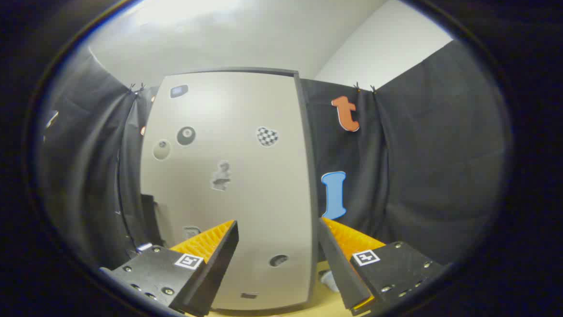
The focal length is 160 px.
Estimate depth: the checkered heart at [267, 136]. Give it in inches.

14.0

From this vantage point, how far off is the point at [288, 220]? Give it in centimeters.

31.6

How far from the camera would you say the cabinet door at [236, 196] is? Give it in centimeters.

30.0

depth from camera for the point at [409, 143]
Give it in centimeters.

76.1

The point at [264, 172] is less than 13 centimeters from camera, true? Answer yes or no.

No

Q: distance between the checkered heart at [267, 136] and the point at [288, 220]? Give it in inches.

8.7

